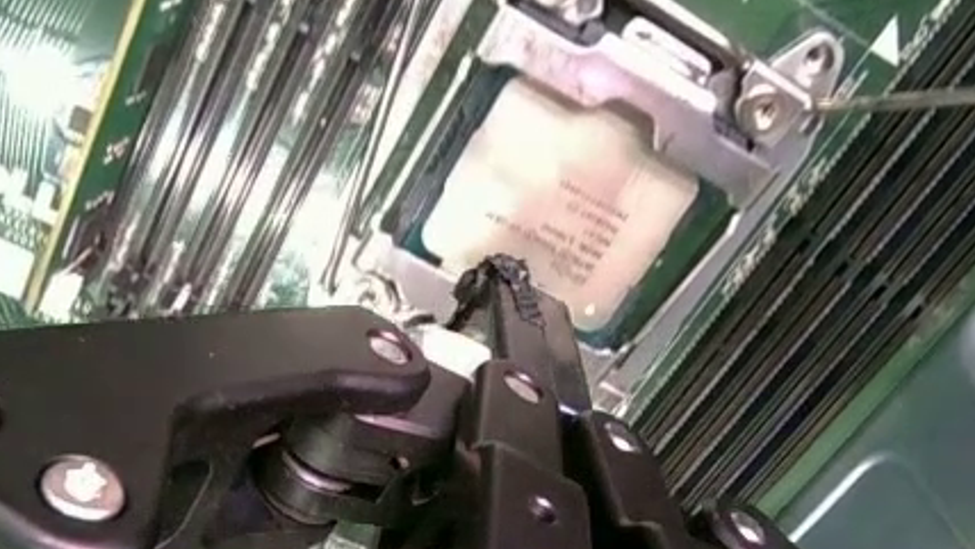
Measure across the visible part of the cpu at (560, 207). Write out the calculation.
Real span ≈ 4.4 cm
Edges: (465, 150), (652, 263)
Span in pixels = √((652 − 465)² + (263 − 150)²) = 218 px
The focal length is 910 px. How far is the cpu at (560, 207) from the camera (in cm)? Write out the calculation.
Distance = focal length × real span ÷ span in pixels = 910 × 4.4 ÷ 218 = 18.4 cm
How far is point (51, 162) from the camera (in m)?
0.179
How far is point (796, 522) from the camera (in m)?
0.216
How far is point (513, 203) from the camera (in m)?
0.175
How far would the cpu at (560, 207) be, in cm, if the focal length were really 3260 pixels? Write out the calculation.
Distance = focal length × real span ÷ span in pixels = 3260 × 4.4 ÷ 218 = 65.8 cm
